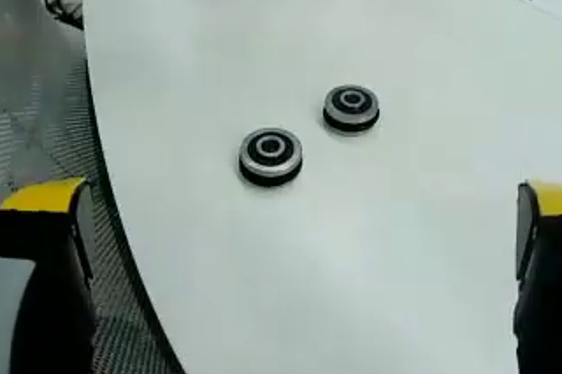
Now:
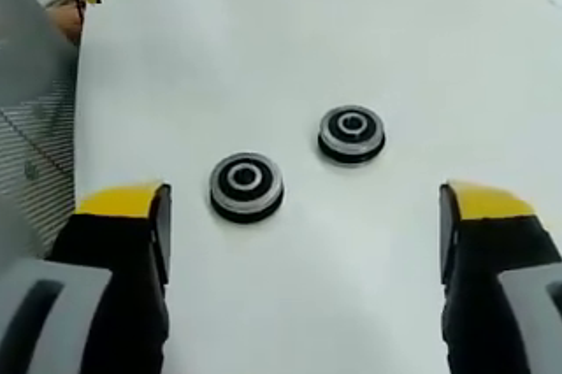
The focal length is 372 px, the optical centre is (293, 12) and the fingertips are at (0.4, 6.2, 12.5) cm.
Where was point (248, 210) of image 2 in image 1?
[275, 174]
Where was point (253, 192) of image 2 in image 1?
[278, 159]
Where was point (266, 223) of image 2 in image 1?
[289, 186]
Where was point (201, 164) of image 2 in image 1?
[227, 139]
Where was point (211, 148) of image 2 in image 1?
[230, 126]
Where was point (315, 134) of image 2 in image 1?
[320, 108]
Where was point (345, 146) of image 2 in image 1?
[347, 117]
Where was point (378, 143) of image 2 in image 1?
[374, 114]
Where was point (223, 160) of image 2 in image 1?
[251, 134]
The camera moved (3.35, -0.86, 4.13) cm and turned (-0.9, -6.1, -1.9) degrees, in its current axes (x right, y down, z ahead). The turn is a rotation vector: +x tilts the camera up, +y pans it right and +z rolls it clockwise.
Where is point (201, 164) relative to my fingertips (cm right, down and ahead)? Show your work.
Match in image 1: (227, 139)
Lens distortion: noticeable, but triangulation still works here
With the camera's turn undone = (227, 139) rotated by (0.9, 6.1, 1.9) degrees = (263, 129)
Shift in x = 263 − 201 = 62 px
Pixels from centre = 263 − 293 = -30 px
Depth = (focal length × move right − pixels from centre × move ahead) ÷ shift = (372 × 3.35 − (-30) × 4.13) ÷ 62 = (1246.2 − (-123.9)) ÷ 62 = 1370.1 ÷ 62 = 22.1 cm
Right of the camera ≈ -6.0 cm
Down from the camera ≈ 9.8 cm
Offset = (right, down, depth) − fingertips = (-6.0, 9.8, 22.1) − (0.4, 6.2, 12.5) = (-6.4, 3.6, 9.6) cm
Would the fingertips close on that exact spot? no
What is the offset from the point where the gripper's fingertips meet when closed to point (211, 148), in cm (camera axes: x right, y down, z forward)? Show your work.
Match in image 1: (230, 126)
Lens distortion: small
With the camera's turn undone = (230, 126) rotated by (0.9, 6.1, 1.9) degrees = (267, 117)
Shift in x = 267 − 211 = 56 px
Pixels from centre = 267 − 293 = -26 px
Depth = (focal length × move right − pixels from centre × move ahead) ÷ shift = (372 × 3.35 − (-26) × 4.13) ÷ 56 = (1246.2 − (-107.38)) ÷ 56 = 1353.58 ÷ 56 = 24.2 cm
Right of the camera ≈ -5.7 cm
Down from the camera ≈ 9.5 cm
Offset = (right, down, depth) − fingertips = (-5.7, 9.5, 24.2) − (0.4, 6.2, 12.5) = (-6.1, 3.3, 11.7) cm
Would the fingertips close on that exact spot? no
